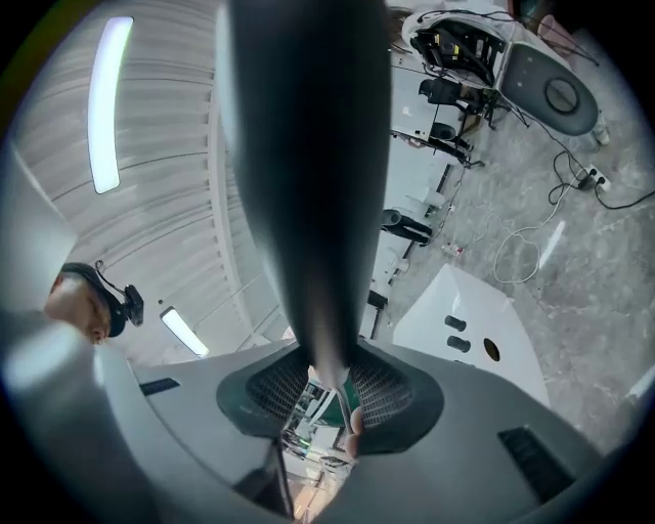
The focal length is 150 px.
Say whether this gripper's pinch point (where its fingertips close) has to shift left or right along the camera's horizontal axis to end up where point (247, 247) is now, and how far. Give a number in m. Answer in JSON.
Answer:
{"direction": "left", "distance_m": 1.336}

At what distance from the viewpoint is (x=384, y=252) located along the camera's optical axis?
384.0 cm

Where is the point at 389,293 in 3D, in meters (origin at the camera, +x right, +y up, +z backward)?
(1.702, -0.845, -4.233)

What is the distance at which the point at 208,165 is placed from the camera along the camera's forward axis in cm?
119.3

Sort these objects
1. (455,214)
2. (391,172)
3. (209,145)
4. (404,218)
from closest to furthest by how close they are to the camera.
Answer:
(209,145) → (455,214) → (404,218) → (391,172)

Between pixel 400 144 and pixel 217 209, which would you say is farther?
pixel 400 144

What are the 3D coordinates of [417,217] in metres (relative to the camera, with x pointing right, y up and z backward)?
(2.102, 1.121, -3.372)

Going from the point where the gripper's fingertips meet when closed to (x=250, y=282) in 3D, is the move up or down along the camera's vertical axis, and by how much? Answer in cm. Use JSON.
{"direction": "down", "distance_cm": 27.9}

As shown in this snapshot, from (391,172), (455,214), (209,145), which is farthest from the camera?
(391,172)

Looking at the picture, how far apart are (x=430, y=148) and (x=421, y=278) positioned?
281.3 cm

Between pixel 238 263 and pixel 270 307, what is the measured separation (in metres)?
1.932

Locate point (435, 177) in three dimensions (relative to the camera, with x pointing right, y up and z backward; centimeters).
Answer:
(235.9, 193.3, -280.6)

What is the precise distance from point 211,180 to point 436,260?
3192 millimetres

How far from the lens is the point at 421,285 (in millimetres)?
2446

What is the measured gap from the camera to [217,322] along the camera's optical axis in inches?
86.58

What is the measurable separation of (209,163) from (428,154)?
391.5 centimetres

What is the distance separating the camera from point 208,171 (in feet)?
4.043

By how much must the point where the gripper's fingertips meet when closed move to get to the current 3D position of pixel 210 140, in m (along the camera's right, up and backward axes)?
(-1.156, 1.251, -0.930)

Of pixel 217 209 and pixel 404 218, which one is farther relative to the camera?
pixel 404 218

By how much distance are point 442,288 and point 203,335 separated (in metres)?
3.120

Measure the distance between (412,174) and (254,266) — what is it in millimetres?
3902

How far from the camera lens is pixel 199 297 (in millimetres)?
1732

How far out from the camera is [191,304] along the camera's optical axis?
1.640 metres

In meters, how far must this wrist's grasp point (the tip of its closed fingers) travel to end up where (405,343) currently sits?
1.307

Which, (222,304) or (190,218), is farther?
(222,304)

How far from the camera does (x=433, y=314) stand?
0.947m

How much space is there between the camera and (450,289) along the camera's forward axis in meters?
0.816
